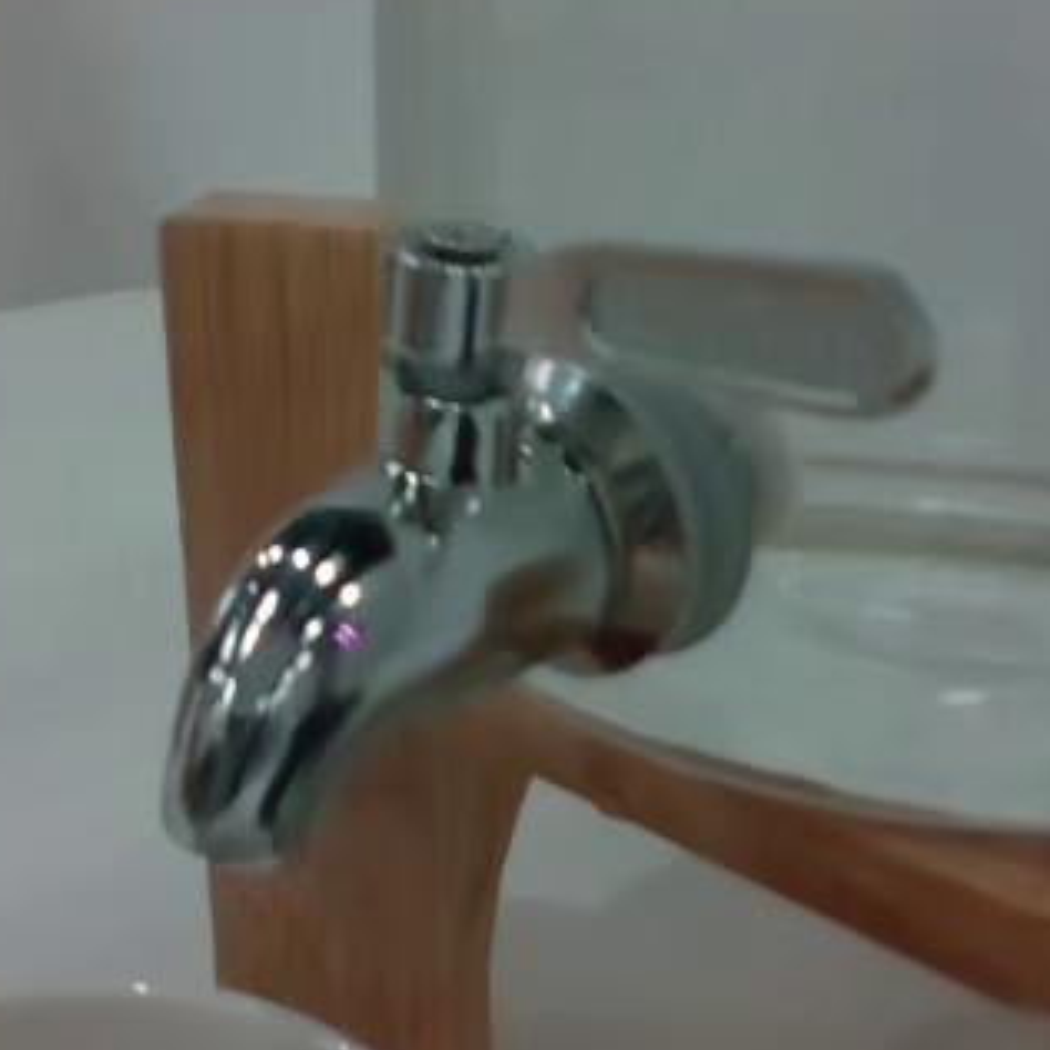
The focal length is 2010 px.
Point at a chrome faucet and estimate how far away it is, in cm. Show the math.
Pixel: (553, 506)
Opposite edges: (194, 849), (708, 257)
Apparent size = sqrt((708 - 194)^2 + (849 - 257)^2) = 784 px
Real size: about 7.0 cm
Depth = focal length * real size / apparent size = 2010 * 7.0 / 784 = 17.9 cm
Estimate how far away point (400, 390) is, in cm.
18.6
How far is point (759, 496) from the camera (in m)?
0.205
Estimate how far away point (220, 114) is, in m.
0.689
